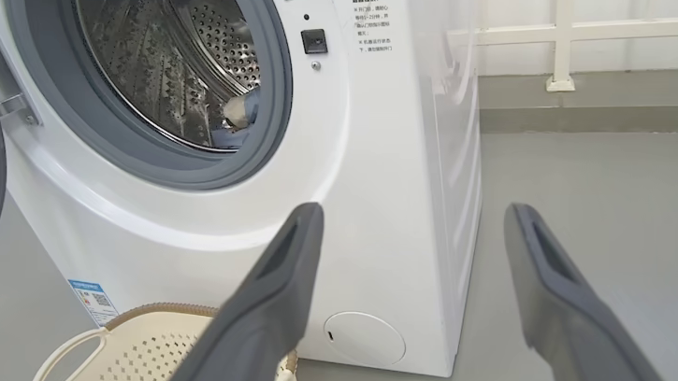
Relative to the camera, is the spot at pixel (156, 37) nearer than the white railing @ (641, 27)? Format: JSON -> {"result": true}
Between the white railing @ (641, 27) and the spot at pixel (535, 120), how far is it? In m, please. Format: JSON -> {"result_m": 0.329}
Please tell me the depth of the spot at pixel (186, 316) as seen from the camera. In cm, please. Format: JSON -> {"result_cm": 64.9}
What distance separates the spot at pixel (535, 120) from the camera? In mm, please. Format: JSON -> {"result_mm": 1086}
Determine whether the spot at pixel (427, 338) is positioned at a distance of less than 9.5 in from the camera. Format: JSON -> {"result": false}
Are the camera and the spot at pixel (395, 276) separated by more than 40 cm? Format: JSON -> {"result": true}
